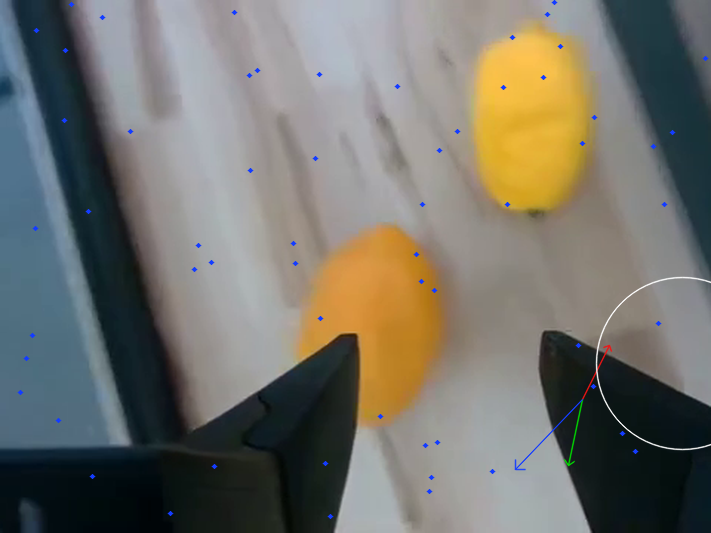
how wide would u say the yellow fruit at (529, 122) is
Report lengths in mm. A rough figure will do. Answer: around 42mm
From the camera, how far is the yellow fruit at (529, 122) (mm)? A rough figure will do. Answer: around 165mm
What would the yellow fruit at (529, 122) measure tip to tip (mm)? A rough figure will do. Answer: around 65mm
